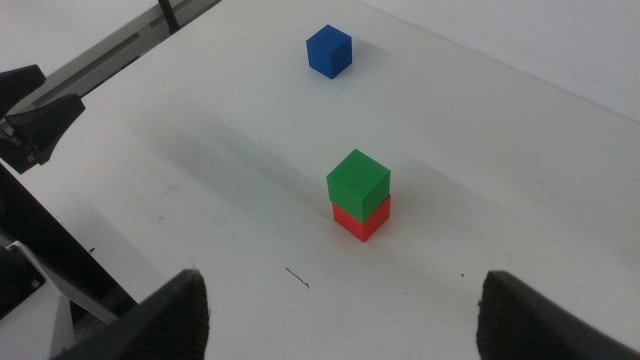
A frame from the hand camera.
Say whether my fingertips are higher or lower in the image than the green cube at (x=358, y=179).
lower

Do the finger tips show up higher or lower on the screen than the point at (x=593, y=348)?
higher

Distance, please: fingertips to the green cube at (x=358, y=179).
around 360 millimeters

